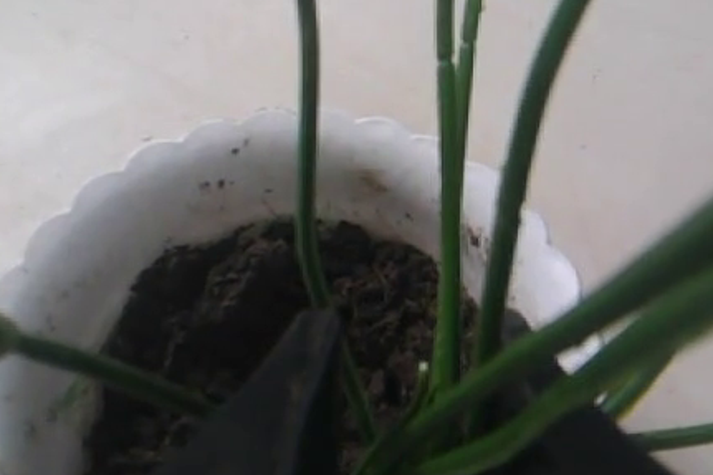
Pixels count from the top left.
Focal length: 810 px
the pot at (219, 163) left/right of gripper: left
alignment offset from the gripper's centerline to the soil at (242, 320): 0.040 m left, 0.034 m down
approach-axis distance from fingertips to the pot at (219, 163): 0.081 m
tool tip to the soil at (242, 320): 0.086 m
